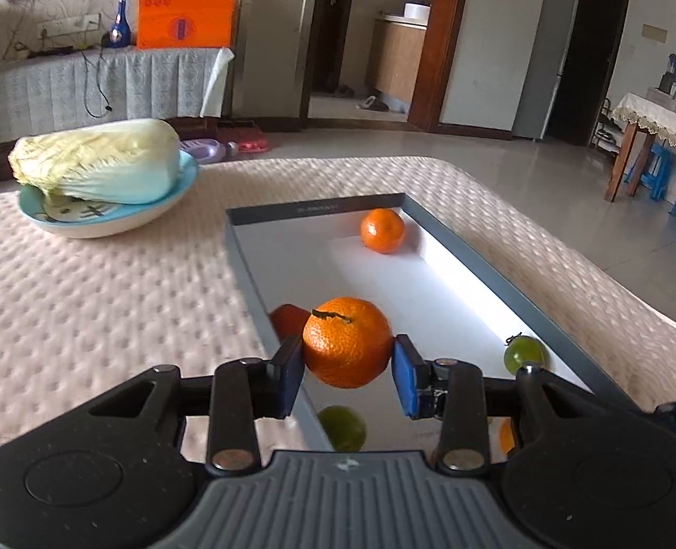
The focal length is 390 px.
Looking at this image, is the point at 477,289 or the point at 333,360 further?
the point at 477,289

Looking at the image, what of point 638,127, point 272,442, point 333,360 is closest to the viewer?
point 333,360

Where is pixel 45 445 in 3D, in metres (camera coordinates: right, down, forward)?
(-0.057, 0.034, 0.054)

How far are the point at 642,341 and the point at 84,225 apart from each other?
518 millimetres

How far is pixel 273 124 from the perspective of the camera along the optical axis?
6.691 feet

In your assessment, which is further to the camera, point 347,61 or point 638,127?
point 347,61

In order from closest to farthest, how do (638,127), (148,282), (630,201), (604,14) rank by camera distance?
(148,282), (638,127), (630,201), (604,14)

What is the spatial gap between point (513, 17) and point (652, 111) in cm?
122.2

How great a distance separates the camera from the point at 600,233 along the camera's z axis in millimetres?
1753

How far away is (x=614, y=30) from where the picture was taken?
8.707ft

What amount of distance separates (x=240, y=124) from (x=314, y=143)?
0.421 m

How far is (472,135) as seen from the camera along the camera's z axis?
107.48 inches

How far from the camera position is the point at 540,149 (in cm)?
291.9

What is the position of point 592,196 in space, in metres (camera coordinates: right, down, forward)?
(1.737, -0.516, 2.224)

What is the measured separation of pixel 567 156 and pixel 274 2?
2.746 metres

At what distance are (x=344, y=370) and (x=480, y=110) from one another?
2975 mm

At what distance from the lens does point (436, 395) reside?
0.327 feet

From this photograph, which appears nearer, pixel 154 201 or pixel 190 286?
pixel 190 286

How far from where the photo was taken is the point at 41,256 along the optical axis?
27.6 centimetres

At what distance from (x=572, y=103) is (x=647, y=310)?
3952mm

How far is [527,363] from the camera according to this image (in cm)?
23.1

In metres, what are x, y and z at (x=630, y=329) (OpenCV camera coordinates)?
(0.284, 0.058, 0.300)

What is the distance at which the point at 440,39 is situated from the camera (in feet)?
7.169
